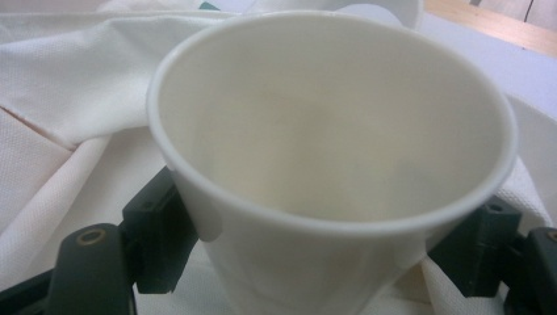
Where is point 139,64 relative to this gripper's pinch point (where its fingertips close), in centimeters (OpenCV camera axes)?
(-7.9, -5.3, 3.1)

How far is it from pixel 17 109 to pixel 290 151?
4.41 inches

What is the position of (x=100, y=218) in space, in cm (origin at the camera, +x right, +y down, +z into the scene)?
(-8.6, 3.0, 13.8)

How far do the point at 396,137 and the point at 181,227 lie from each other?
67 mm

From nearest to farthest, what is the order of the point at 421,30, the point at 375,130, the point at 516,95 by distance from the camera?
the point at 375,130, the point at 516,95, the point at 421,30

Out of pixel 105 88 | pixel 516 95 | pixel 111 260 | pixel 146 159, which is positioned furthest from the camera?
pixel 516 95

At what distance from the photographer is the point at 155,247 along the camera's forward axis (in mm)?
64

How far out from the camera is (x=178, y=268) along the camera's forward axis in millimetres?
73

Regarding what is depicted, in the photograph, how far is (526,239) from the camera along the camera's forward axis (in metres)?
0.062

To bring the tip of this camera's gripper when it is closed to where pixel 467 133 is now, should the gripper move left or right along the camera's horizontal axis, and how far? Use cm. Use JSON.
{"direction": "right", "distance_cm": 3.5}

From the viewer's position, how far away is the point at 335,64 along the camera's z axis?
0.084 metres

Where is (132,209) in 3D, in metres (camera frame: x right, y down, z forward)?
(-0.032, 0.011, 0.062)

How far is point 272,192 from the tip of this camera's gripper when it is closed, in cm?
1.3

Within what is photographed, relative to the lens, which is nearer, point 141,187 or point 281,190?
point 281,190

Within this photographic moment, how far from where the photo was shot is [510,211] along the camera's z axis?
0.210 ft

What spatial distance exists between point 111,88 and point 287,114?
0.327 ft

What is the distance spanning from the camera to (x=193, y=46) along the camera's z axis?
0.218 feet

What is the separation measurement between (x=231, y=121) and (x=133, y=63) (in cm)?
9.0

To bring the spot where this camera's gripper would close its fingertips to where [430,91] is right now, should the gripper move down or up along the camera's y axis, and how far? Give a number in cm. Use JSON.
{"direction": "up", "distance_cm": 2.4}

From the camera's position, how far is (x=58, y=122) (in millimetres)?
126

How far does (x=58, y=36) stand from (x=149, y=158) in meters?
0.069

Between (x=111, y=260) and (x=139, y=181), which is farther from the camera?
(x=139, y=181)

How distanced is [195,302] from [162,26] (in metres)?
0.124

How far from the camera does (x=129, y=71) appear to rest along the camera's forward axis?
143 millimetres

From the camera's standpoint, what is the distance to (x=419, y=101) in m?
0.078

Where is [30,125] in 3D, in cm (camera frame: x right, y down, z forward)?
(-10.3, -1.3, 11.8)

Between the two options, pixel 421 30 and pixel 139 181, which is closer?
pixel 139 181
